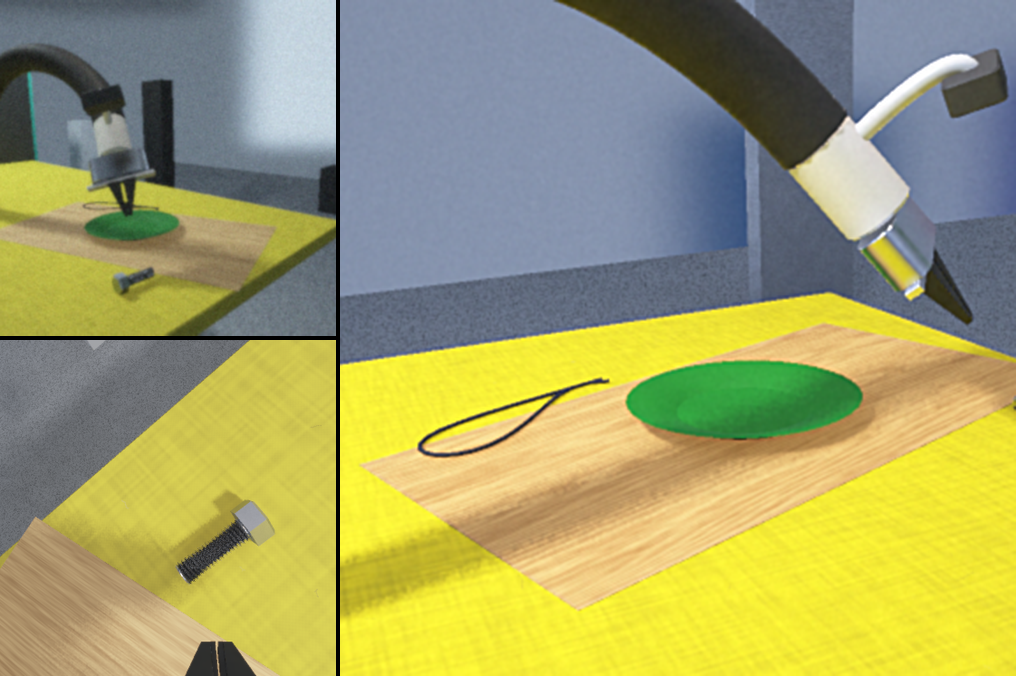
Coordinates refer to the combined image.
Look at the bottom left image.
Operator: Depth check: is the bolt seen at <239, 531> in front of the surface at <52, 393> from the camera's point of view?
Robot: Yes
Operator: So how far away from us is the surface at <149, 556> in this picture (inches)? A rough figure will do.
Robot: 11 in
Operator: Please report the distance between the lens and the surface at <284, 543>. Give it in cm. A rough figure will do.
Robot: 25 cm
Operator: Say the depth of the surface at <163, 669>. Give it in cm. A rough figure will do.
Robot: 24 cm
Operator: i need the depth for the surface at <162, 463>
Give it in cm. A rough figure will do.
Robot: 29 cm
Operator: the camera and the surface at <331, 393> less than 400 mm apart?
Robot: Yes
